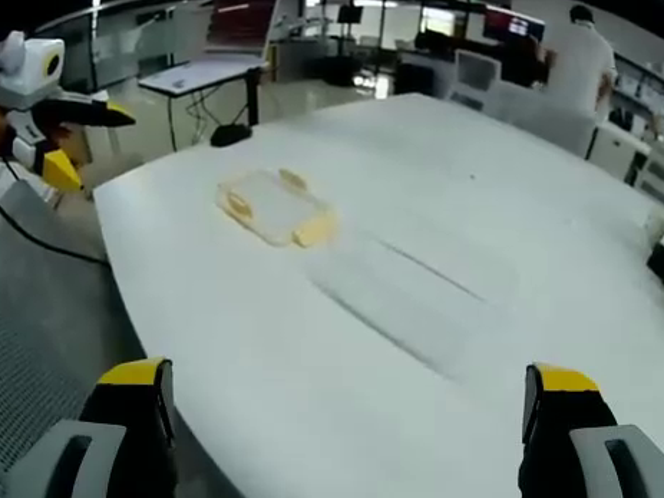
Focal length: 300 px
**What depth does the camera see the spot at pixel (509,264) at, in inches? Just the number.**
13.8

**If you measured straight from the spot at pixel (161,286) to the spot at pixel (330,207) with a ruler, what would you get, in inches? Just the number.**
9.9

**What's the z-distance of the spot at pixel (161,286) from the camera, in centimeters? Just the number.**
30.4

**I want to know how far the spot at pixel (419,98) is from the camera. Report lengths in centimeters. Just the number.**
105.2

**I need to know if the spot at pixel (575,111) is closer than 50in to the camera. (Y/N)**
Y

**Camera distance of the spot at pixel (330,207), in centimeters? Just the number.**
42.9

